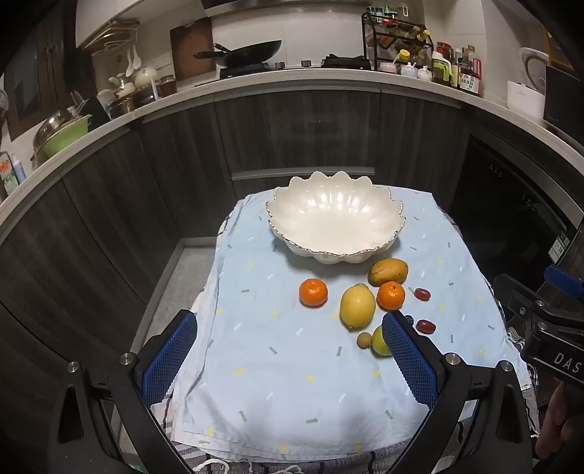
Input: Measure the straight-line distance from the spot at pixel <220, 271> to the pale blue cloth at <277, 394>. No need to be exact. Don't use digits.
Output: ten inches
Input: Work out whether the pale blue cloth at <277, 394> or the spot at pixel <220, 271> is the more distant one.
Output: the spot at pixel <220, 271>
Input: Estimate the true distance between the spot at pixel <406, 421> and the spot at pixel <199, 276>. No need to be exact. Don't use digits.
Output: forty-one inches
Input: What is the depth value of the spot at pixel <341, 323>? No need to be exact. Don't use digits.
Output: thirteen inches
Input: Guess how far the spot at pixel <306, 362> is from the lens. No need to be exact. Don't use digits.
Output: eleven inches
